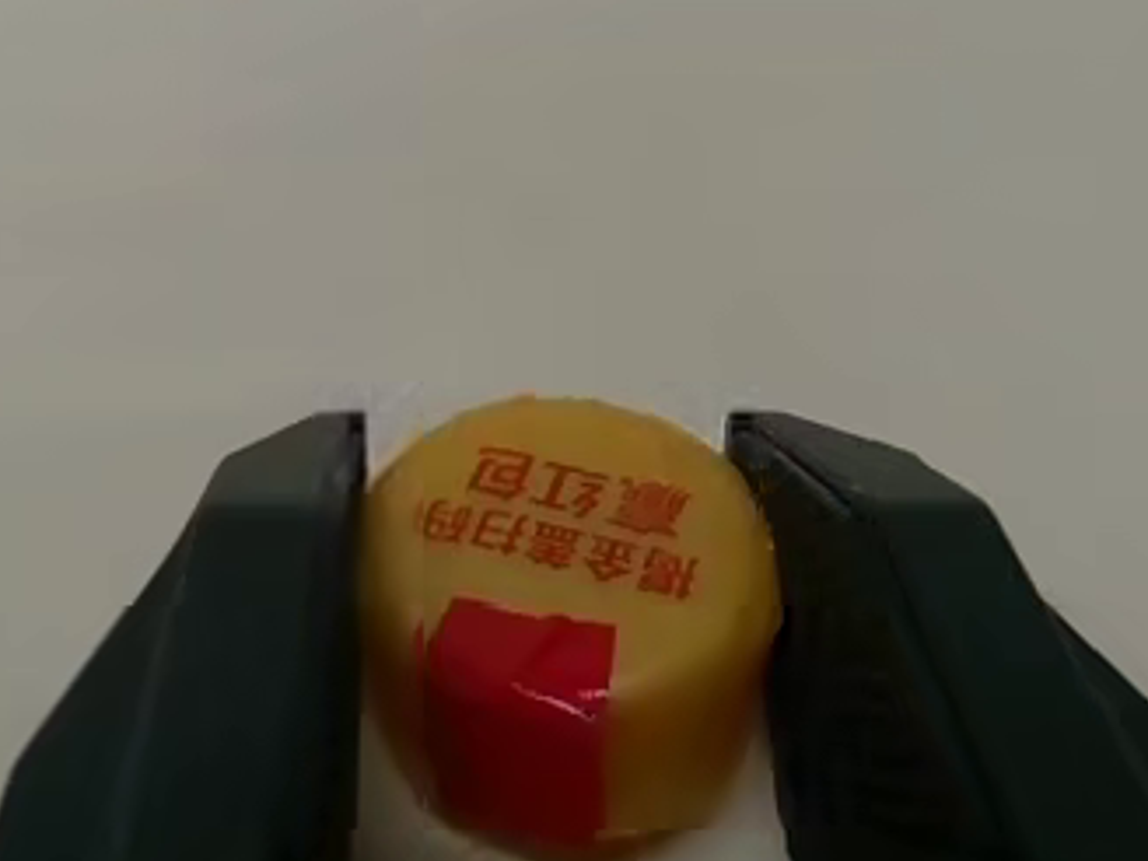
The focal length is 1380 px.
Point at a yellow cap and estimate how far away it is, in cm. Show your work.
Pixel: (568, 561)
Edge pixels: (568, 400), (568, 859)
Size in the image = 859 - 400 = 459 px
True size ≈ 2.9 cm
Depth = focal length * true size / size in the image = 1380 * 2.9 / 459 = 8.7 cm
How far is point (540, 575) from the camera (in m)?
0.083
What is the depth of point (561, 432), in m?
0.090
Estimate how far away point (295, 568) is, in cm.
7.3
